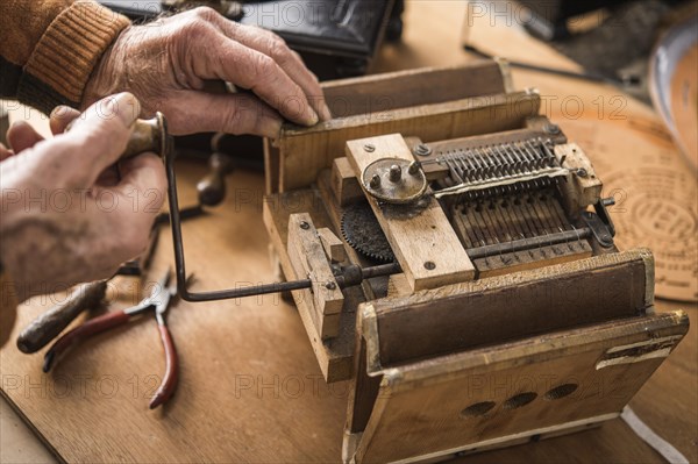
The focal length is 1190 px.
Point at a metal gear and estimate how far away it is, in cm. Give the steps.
Location: (365, 233)
Edge pixels: (347, 206), (386, 262)
Apparent span = √((386 − 347)² + (262 − 206)²) = 68 px
True span ≈ 4.3 cm
Depth = focal length × true span / apparent span = 1190 × 4.3 / 68 = 75.2 cm
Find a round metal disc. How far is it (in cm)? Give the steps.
Location: (394, 180)
Edge pixels: (361, 176), (426, 186)
Apparent span = √((426 − 361)² + (186 − 176)²) = 66 px
True span ≈ 4.1 cm
Depth = focal length × true span / apparent span = 1190 × 4.1 / 66 = 73.9 cm
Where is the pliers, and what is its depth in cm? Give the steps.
Location: (122, 318)
Edge pixels: (54, 343), (169, 333)
Apparent span = √((169 − 54)² + (343 − 333)²) = 115 px
True span ≈ 7.9 cm
Depth = focal length × true span / apparent span = 1190 × 7.9 / 115 = 81.7 cm
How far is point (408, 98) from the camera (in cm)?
83.7
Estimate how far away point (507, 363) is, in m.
0.674
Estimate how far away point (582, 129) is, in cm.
98.0
